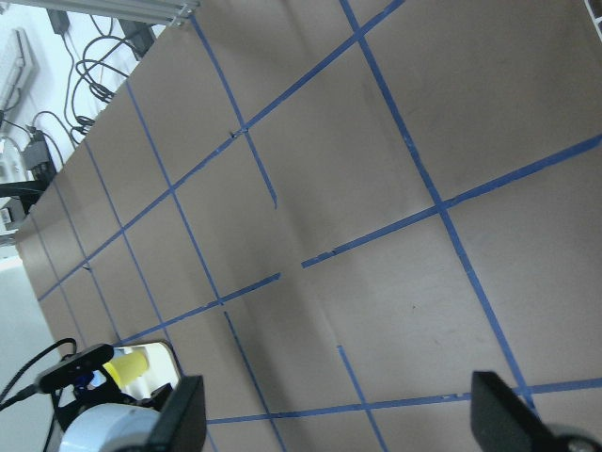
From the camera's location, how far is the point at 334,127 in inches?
23.71

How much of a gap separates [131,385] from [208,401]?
0.334 metres

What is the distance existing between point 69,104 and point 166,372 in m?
0.761

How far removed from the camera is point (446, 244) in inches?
21.27

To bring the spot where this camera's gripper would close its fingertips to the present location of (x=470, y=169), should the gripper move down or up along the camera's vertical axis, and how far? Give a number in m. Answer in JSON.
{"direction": "up", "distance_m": 0.123}

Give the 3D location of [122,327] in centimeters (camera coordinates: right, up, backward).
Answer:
(-47.7, -27.0, -112.9)

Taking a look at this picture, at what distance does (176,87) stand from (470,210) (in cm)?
55.9

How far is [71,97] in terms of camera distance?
1.161 metres

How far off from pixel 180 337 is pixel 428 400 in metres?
0.576

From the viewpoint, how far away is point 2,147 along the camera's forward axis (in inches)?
60.27

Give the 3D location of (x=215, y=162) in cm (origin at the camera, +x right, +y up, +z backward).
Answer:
(-16.0, 10.7, -76.6)

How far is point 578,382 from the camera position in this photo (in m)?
0.481

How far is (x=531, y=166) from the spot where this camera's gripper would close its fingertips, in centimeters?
39.9

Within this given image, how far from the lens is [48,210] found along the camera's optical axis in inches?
49.31

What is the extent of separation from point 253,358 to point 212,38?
57.1 centimetres

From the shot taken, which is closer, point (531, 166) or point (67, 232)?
point (531, 166)

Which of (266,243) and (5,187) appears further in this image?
(5,187)

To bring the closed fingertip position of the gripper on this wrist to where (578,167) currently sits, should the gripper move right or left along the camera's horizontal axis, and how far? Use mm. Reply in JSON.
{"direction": "right", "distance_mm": 263}

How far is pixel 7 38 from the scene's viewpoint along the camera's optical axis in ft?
4.254

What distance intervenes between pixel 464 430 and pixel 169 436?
0.578 meters

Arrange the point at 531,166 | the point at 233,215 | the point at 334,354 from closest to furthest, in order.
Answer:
1. the point at 531,166
2. the point at 334,354
3. the point at 233,215

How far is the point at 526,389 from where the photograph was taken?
0.519m

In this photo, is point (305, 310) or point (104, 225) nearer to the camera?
point (305, 310)

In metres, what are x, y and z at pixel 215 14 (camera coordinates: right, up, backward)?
(-0.144, 0.331, -0.690)

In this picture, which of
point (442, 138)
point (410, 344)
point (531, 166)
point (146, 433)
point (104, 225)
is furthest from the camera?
point (104, 225)

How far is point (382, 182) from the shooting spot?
0.576 m

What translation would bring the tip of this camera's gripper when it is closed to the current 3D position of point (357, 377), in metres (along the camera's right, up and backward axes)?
(0.069, -0.179, -0.516)
